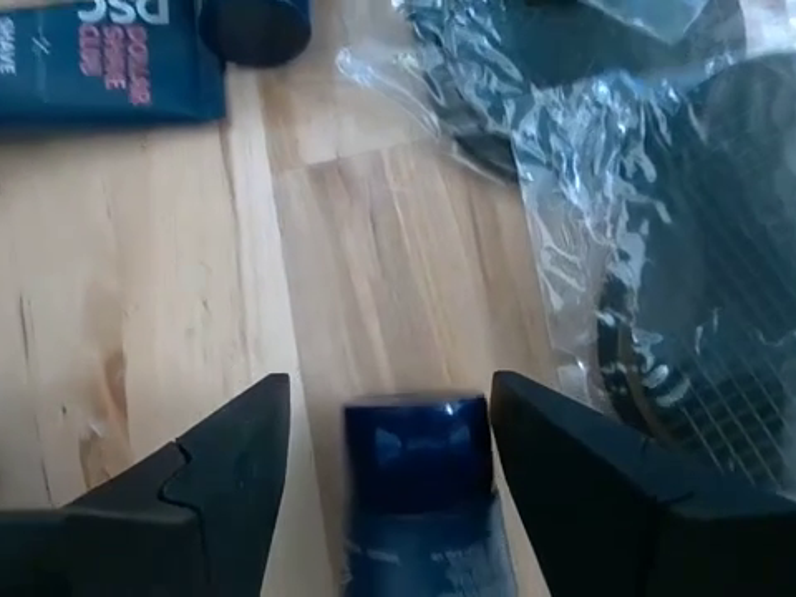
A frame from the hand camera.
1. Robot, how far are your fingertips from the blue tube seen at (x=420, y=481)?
It's 23 mm.
